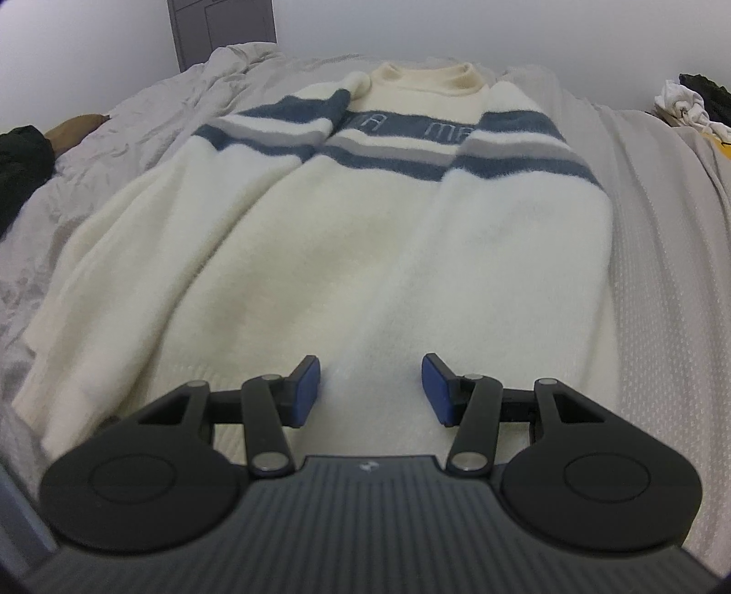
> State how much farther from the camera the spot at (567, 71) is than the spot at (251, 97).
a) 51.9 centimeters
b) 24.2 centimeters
b
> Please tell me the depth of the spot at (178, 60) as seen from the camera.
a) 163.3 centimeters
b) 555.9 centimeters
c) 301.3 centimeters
a
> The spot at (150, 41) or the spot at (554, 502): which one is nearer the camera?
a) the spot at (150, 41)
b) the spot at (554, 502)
b
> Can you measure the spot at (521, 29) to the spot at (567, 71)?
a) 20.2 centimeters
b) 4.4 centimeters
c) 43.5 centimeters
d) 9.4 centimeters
a
